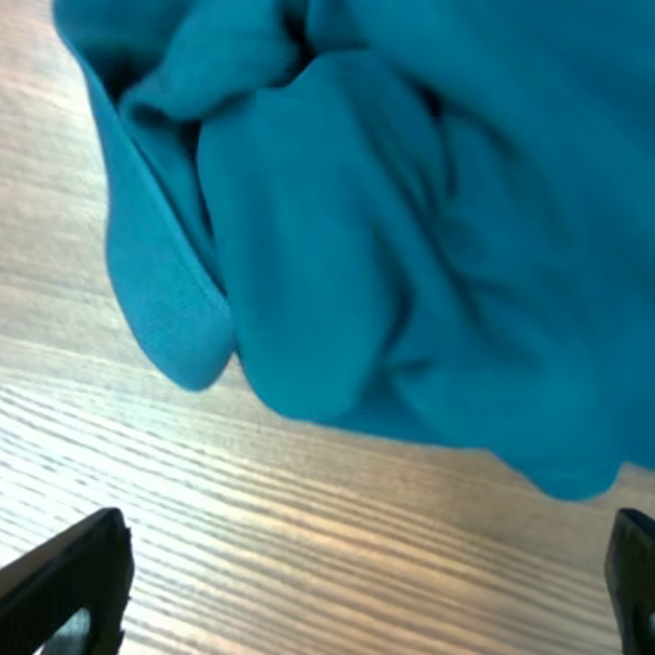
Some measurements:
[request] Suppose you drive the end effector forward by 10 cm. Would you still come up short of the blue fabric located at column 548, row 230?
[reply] yes
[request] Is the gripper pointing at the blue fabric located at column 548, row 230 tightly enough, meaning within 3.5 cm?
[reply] no
